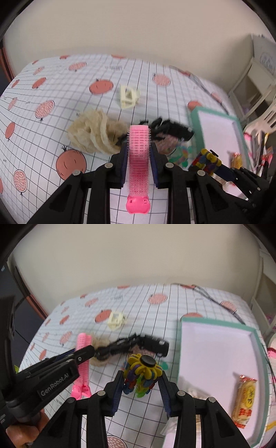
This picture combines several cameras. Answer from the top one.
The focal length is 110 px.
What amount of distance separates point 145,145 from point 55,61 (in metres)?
0.554

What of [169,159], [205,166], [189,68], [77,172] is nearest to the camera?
[77,172]

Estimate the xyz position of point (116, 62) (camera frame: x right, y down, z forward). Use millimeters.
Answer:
(-77, -206, 347)

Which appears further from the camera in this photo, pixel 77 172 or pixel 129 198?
pixel 129 198

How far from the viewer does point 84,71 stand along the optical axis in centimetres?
30.3

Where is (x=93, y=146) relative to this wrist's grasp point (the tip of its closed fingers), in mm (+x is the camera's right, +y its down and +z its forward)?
(-69, 10, 24)

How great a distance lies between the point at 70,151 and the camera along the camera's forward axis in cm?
16.7

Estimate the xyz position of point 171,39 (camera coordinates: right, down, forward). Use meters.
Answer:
(0.140, -0.323, 0.328)

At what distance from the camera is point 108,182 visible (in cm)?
6.3

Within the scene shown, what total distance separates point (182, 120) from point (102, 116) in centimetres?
18.9

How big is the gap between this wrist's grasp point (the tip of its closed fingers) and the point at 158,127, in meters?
0.083

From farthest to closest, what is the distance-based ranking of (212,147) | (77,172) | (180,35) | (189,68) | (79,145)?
(189,68) → (180,35) → (212,147) → (79,145) → (77,172)

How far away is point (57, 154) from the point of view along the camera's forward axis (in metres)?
0.156

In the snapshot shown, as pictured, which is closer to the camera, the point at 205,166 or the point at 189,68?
the point at 205,166

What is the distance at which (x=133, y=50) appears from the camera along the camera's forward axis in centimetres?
39.4

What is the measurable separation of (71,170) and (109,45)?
18.78 inches

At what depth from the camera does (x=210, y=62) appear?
1.187 ft

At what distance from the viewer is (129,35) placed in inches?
13.29

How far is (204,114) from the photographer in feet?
0.855

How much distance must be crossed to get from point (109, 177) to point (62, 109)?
0.230 m

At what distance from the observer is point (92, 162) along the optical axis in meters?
0.165

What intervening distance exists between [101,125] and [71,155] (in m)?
0.093

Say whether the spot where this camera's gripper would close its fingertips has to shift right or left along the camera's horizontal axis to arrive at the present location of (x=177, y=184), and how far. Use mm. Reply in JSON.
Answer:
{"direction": "right", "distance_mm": 25}

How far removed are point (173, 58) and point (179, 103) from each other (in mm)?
253

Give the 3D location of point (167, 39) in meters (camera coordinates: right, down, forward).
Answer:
(0.122, -0.324, 0.331)

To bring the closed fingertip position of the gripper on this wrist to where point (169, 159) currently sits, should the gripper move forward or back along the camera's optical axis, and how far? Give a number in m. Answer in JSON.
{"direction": "forward", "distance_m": 0.059}

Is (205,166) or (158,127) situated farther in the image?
(158,127)
